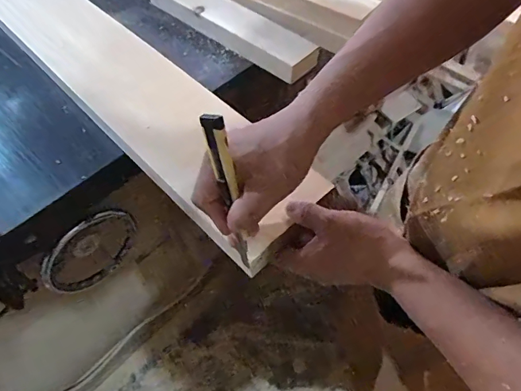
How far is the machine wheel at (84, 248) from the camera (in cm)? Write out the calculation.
Edge pixels: (43, 285), (134, 217)
Real size across the view ≈ 18.7 cm
Size in the image = √((134 − 43)² + (285 − 217)²) = 114 px
Focal length ≈ 440 px
Distance from the camera = focal length × real size / size in the image = 440 × 18.7 / 114 = 72.2 cm
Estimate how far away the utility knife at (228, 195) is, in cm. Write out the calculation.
Edge pixels: (208, 113), (249, 267)
Real size across the view ≈ 13.8 cm
Size in the image = √((249 − 208)² + (267 − 113)²) = 159 px
Distance from the camera = focal length × real size / size in the image = 440 × 13.8 / 159 = 38.2 cm
